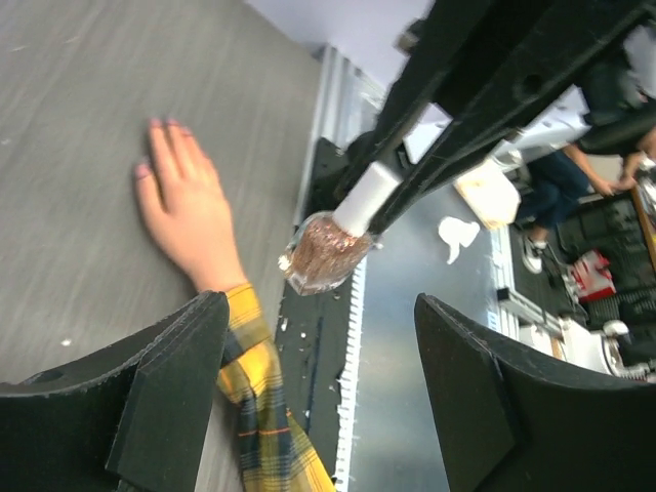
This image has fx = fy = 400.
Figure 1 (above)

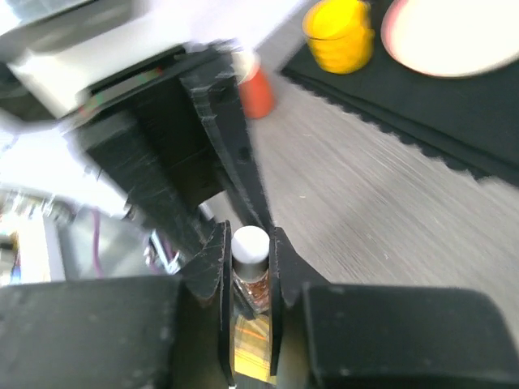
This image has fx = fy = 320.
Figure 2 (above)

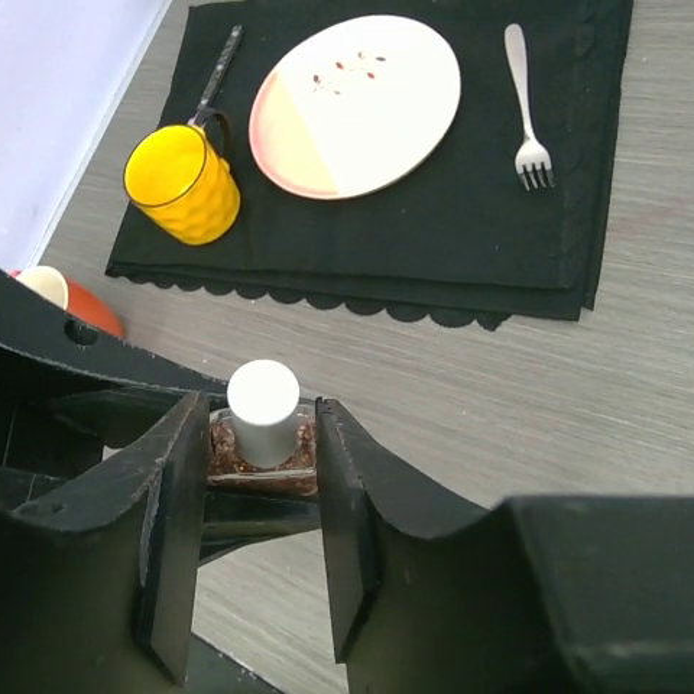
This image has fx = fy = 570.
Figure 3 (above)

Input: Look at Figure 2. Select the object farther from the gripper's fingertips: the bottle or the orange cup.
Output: The orange cup
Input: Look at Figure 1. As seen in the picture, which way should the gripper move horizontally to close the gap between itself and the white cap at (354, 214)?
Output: Right
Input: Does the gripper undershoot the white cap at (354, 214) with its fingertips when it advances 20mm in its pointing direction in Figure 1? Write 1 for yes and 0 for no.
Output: 1
